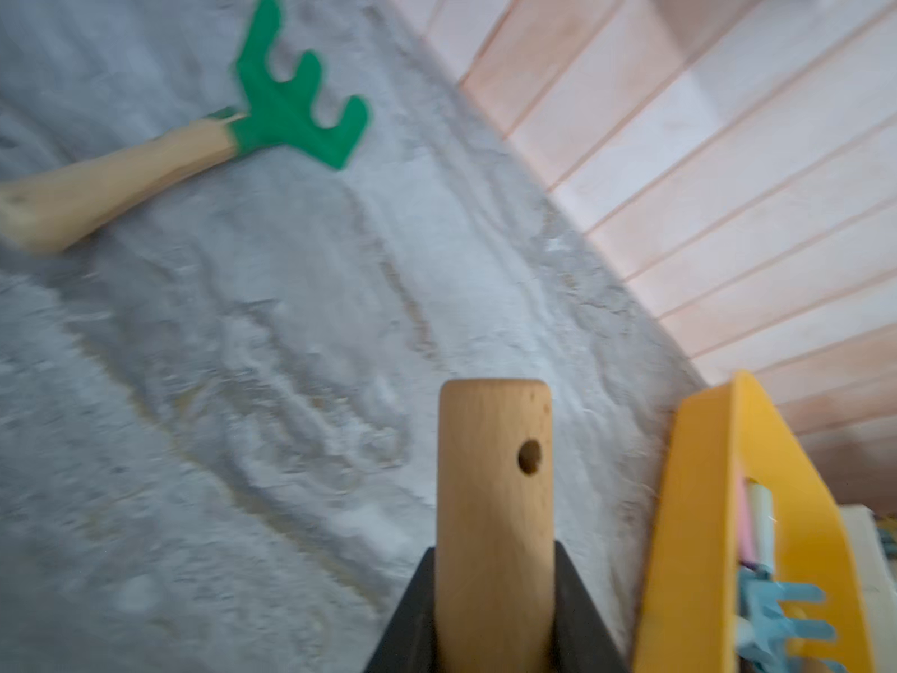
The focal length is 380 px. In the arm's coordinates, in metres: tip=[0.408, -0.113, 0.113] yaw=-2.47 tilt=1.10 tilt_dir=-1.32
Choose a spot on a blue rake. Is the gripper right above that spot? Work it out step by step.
Blue rake: pixel (761, 607)
Where the gripper would land: (347, 555)
Gap right in the image: about 0.331 m
Gap up in the image: about -0.037 m
Image right, in the arm's axes = (cos(yaw), sin(yaw)) = (cos(-2.47), sin(-2.47)) = (-0.783, -0.622)
Image up, in the arm's axes = (-sin(yaw), cos(yaw)) = (0.622, -0.783)
Move = gap right * image right + gap up * image up = 0.331 * (-0.783, -0.622) + (-0.037) * (0.622, -0.783) = (-0.282, -0.177) m
Goal = tip + move = (0.408, -0.113) + (-0.282, -0.177) = (0.126, -0.290) m
Length of the move = sqrt((-0.282)^2 + (-0.177)^2) = 0.333 m
Lined up (within 0.02 m)? 0.333 >= 0.02, so no
